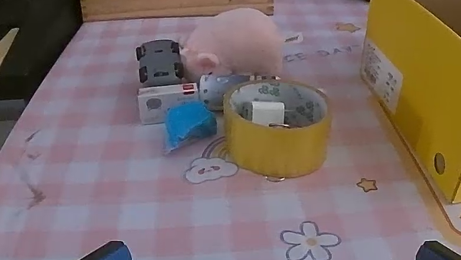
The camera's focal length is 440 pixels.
Is there a pink checked tablecloth in view? True or false? true
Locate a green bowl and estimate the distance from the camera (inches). I can't answer that: there isn't a green bowl in the photo.
Find a blue packet and give the pixel. (186, 127)
Point to a white rectangular box, then give the depth in inches. (164, 103), 15.3 inches
